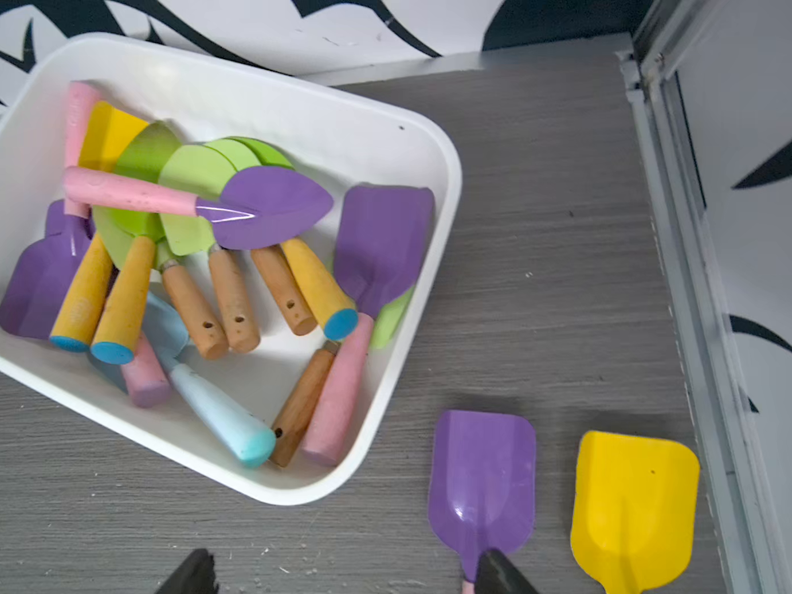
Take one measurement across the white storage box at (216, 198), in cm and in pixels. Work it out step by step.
Actual size: about 25.5 cm
Opposite edges: (109, 428), (275, 74)
Apparent size = sqrt((275 - 109)^2 + (428 - 74)^2) = 391 px
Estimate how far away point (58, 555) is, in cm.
29.2
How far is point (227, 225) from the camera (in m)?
0.31
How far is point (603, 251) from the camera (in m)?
0.29
